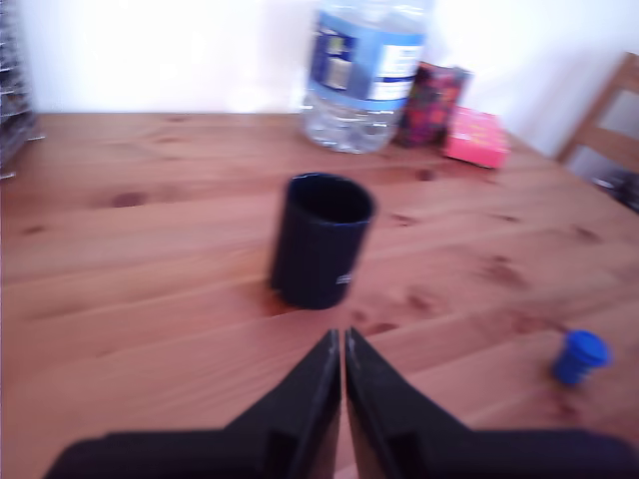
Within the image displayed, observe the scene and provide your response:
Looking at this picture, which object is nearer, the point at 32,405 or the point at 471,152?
the point at 32,405

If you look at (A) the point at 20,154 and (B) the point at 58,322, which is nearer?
(B) the point at 58,322

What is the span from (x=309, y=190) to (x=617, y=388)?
0.328 meters

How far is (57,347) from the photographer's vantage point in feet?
1.069

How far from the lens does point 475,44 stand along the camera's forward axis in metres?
0.813

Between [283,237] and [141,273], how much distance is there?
13.2cm

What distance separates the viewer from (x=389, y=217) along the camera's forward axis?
0.556 m

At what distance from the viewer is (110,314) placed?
1.172 ft

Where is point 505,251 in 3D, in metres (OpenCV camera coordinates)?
(0.220, 0.010, 0.544)

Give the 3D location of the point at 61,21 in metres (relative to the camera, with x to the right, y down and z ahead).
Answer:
(-0.317, -0.270, 0.548)

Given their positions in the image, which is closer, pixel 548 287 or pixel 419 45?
pixel 548 287

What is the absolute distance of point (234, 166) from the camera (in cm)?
57.9

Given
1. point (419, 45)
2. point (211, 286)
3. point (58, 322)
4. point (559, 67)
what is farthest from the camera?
point (559, 67)

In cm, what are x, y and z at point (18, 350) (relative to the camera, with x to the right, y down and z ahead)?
(-21.4, 7.6, 31.8)

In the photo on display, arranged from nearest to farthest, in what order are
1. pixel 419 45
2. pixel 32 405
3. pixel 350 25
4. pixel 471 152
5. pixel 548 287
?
pixel 32 405 → pixel 548 287 → pixel 350 25 → pixel 419 45 → pixel 471 152

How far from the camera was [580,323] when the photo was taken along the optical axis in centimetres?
46.4

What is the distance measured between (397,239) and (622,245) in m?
0.330

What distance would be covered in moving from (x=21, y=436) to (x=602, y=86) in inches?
46.23

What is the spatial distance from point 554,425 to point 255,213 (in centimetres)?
34.8

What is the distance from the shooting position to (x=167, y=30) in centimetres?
60.6

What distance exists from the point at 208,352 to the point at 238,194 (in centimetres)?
23.3

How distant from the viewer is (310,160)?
63.4 cm

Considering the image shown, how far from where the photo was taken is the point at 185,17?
60.5 cm
